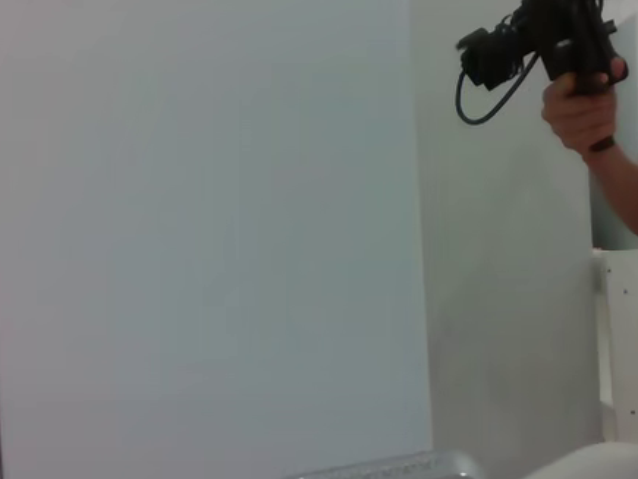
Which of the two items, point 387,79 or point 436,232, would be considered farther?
point 436,232

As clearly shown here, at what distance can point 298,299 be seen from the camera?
2.615 feet

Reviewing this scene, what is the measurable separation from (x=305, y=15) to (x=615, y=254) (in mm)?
1240

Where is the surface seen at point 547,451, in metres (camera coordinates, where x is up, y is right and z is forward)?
(-0.444, 0.477, 1.850)

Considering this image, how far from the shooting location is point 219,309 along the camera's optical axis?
0.801 metres

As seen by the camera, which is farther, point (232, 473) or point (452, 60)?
point (452, 60)

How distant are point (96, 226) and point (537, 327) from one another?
1.253 metres

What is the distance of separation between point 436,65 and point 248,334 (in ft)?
4.079

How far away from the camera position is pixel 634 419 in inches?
69.13

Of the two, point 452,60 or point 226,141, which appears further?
point 452,60

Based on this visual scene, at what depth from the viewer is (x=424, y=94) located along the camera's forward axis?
191.5 cm

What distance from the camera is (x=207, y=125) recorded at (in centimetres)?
80.7

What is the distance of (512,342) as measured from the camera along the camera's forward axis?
186.2 centimetres

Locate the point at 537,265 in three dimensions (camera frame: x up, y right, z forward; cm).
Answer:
(-5.6, 46.0, 186.4)

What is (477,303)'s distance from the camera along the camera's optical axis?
187.3cm

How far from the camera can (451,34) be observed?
1.906 meters

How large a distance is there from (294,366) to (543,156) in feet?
3.995

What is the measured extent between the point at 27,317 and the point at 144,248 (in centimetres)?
12.0

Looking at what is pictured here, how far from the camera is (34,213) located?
813mm

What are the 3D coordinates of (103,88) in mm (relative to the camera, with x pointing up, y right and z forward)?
(136, -193, 814)

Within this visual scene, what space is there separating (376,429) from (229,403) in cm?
13.2
